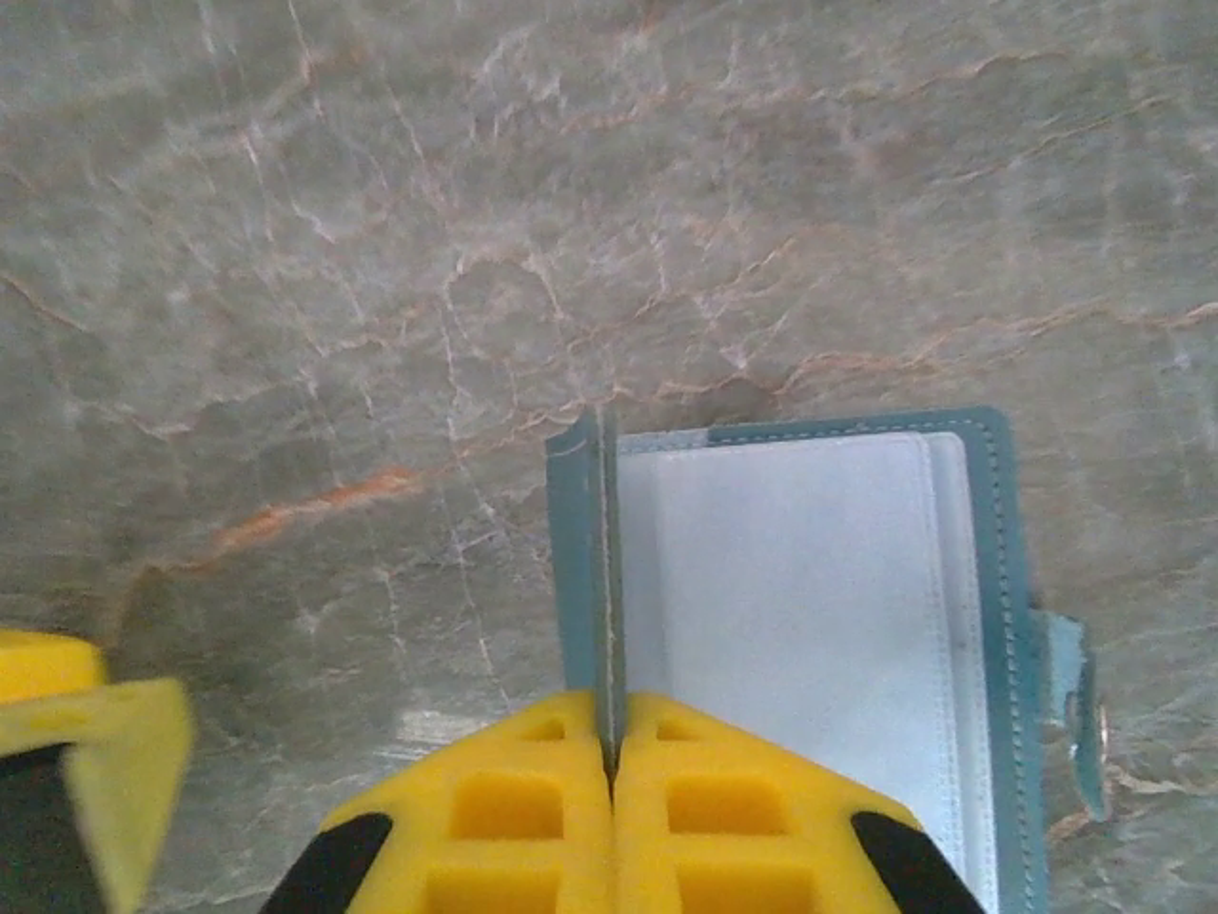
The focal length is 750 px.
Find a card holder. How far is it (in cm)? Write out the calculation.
Location: (813, 581)
Edge pixels: (565, 663), (1094, 661)
Span in the image = √((1094 - 565)² + (663 - 661)²) = 529 px
True span ≈ 10.6 cm
Distance from the camera = focal length × true span / span in the image = 750 × 10.6 / 529 = 15.0 cm
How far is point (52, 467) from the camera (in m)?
0.180
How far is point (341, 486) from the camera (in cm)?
16.8
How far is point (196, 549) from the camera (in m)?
0.174
